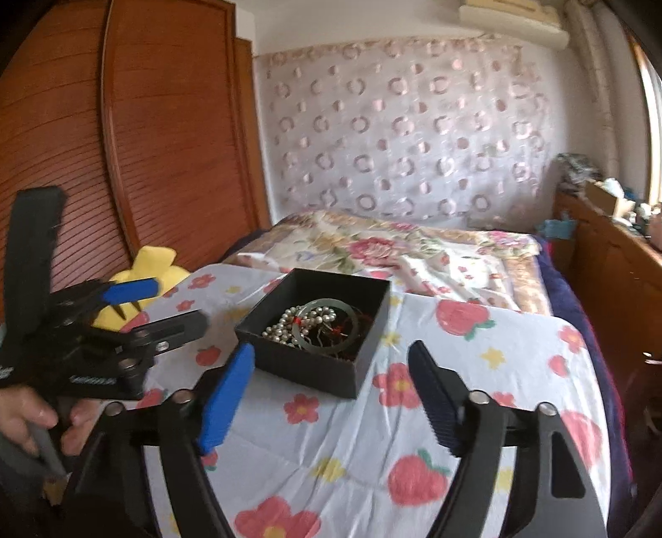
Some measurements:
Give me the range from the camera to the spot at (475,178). Roughly 163.4 centimetres.
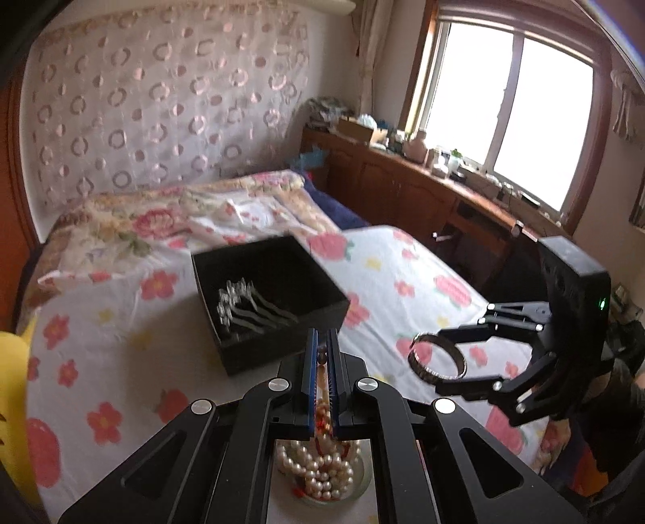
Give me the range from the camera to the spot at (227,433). Roughly 6.1 centimetres.
